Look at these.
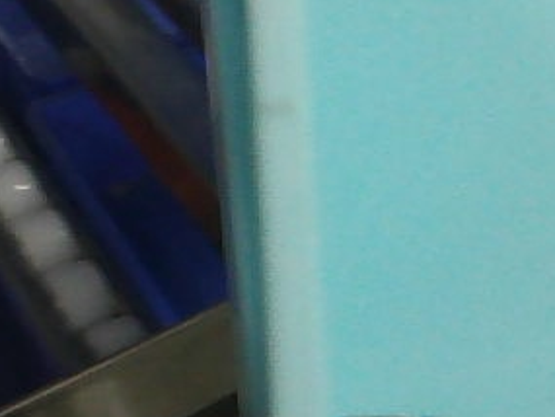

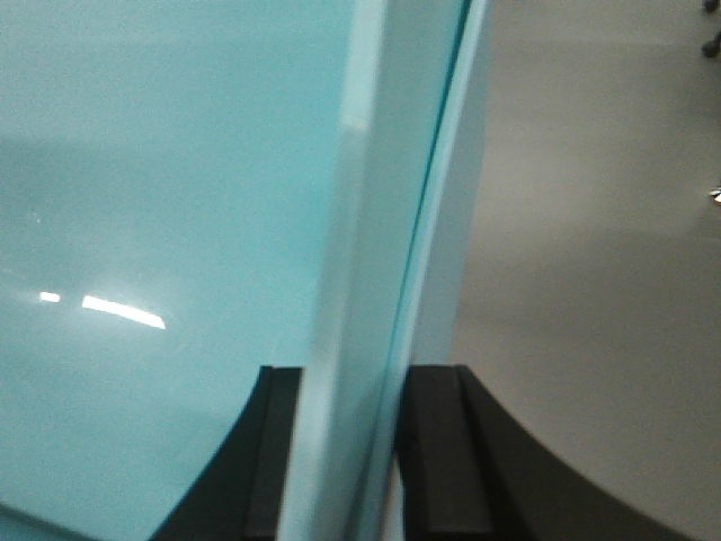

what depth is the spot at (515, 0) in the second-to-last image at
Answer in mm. The image puts the spot at (515, 0) in the second-to-last image at a depth of 172 mm.
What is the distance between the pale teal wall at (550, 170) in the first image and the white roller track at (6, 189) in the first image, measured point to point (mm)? The Euclidean distance from the pale teal wall at (550, 170) in the first image to the white roller track at (6, 189) in the first image measures 375 mm.
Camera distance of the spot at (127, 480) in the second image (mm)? The spot at (127, 480) in the second image sits 210 mm from the camera.
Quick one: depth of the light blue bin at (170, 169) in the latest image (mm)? The light blue bin at (170, 169) in the latest image sits 211 mm from the camera.
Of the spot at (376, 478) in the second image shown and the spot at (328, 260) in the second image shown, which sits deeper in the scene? Given the spot at (376, 478) in the second image shown and the spot at (328, 260) in the second image shown, the farther one from the lens is the spot at (376, 478) in the second image shown.
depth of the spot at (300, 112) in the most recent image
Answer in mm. The spot at (300, 112) in the most recent image has a depth from the camera of 204 mm.
